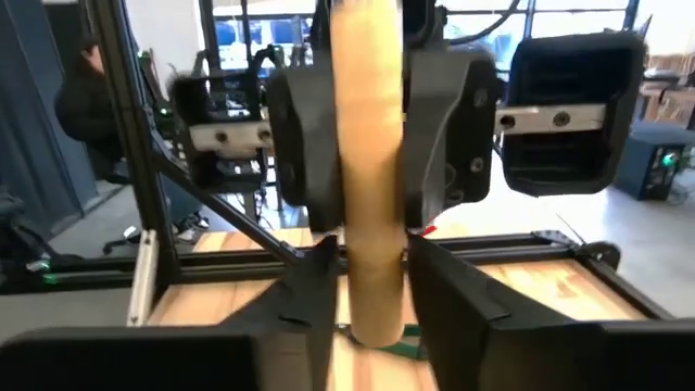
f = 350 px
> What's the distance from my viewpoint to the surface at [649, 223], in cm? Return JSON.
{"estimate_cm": 253.7}
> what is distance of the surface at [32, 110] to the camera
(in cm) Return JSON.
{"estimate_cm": 240.9}
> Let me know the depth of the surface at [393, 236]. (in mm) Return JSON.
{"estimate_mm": 98}
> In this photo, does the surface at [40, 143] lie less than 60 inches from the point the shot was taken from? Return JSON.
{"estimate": false}
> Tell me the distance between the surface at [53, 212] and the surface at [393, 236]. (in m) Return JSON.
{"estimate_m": 3.259}
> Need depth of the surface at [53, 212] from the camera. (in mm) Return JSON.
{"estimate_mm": 2549}
